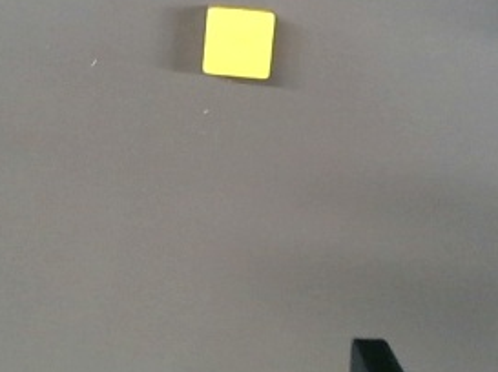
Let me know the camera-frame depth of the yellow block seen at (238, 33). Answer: 20.9 in.
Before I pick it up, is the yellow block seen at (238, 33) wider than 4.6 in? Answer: No.
